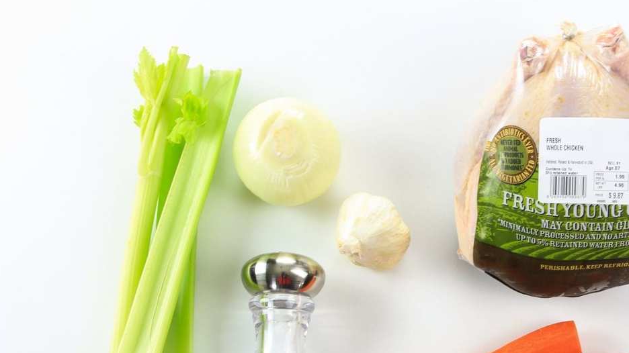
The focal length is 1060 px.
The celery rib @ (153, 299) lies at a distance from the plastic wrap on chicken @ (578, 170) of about 32.2 centimetres.
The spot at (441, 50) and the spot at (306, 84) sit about 11.4 centimetres from each other.
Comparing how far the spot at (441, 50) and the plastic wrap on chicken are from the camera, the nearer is the plastic wrap on chicken.
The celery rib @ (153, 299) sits 78.1 centimetres from the camera.
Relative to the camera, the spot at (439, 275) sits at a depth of 83.1 centimetres.
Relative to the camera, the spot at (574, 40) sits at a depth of 75.8 centimetres.
